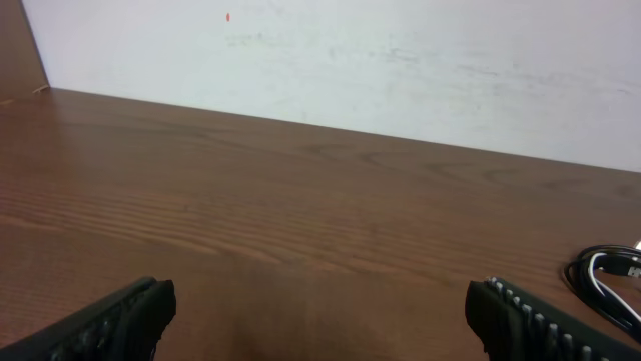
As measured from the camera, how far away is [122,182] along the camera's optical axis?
399 mm

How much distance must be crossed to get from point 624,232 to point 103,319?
1.960 feet

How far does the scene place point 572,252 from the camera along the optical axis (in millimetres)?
394

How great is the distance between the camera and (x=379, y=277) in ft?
1.06

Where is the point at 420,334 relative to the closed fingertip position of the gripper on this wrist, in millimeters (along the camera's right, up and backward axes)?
(83, -96, -179)

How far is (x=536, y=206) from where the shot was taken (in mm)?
473

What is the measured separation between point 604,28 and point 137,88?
0.80 m

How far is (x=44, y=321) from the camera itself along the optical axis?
0.799 feet

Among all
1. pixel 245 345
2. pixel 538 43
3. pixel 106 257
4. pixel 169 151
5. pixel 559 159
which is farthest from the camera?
pixel 559 159

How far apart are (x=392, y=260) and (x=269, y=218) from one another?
0.14 m

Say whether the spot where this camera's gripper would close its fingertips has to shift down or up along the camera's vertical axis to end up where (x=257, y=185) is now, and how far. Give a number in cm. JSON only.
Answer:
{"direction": "up", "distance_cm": 2.8}

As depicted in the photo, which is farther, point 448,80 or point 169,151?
point 448,80

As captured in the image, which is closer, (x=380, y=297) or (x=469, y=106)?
(x=380, y=297)

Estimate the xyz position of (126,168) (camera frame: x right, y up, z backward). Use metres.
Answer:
(-0.257, 0.016, -0.423)

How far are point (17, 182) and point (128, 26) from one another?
0.32 meters

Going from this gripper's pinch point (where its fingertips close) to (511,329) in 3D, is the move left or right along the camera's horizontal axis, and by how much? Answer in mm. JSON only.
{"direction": "right", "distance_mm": 44}

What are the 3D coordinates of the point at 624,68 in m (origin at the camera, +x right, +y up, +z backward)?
(0.495, 0.184, -0.530)

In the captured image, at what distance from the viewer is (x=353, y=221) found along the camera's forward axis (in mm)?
391

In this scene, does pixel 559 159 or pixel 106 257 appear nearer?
pixel 106 257

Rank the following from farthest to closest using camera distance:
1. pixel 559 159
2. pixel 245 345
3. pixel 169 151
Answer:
pixel 559 159 → pixel 169 151 → pixel 245 345

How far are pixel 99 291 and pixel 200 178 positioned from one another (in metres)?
0.18

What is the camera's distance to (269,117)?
0.61 m

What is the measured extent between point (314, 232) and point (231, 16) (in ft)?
1.29

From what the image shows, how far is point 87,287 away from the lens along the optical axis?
0.27 meters

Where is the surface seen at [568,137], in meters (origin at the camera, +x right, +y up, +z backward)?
(0.452, 0.079, -0.594)

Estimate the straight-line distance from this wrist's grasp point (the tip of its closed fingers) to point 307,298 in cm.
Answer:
20.9

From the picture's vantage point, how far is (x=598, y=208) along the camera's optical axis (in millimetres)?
491
